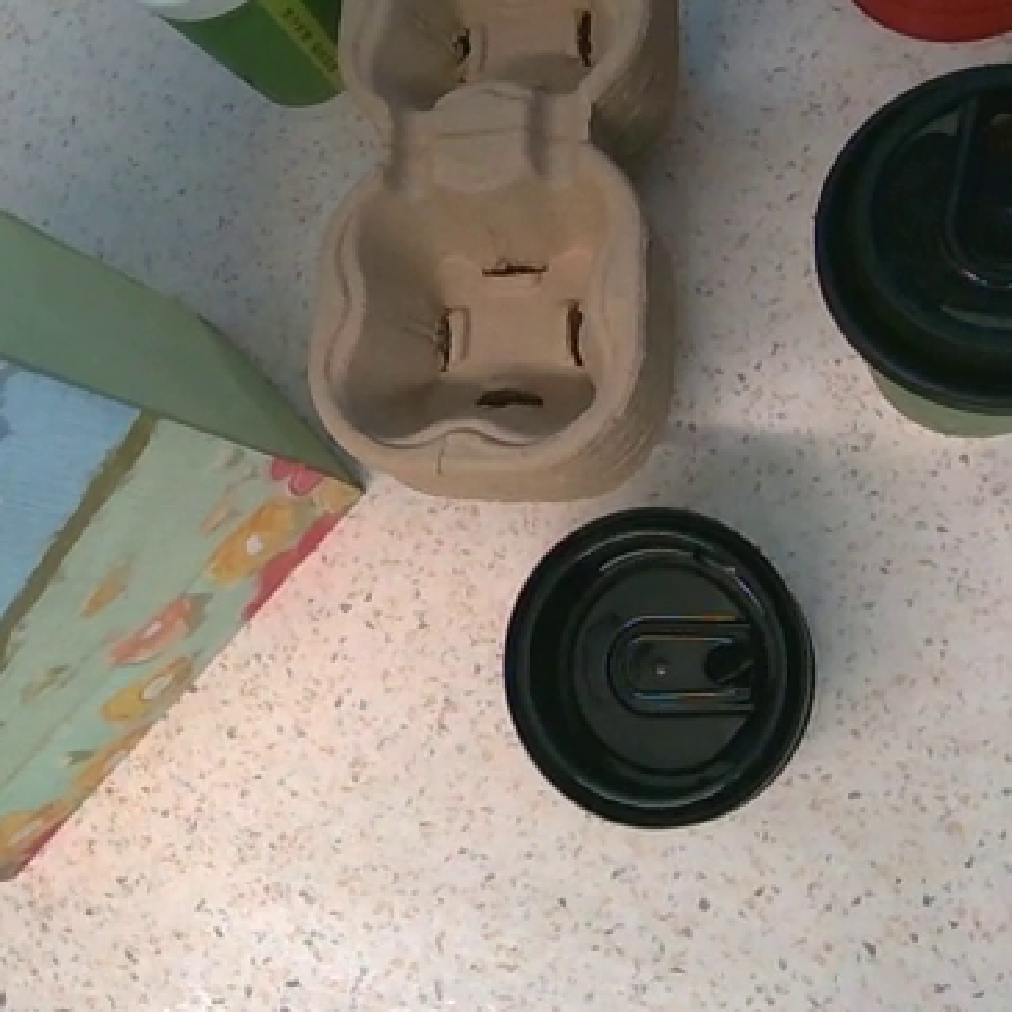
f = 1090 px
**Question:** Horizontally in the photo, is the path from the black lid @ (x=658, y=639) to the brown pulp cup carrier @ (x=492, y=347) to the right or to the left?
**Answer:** left

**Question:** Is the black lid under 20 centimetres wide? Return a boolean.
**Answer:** True

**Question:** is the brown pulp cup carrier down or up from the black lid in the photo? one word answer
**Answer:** up

